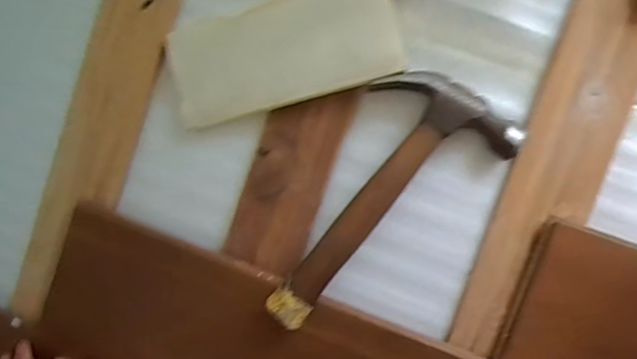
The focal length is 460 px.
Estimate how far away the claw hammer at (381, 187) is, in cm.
45.1
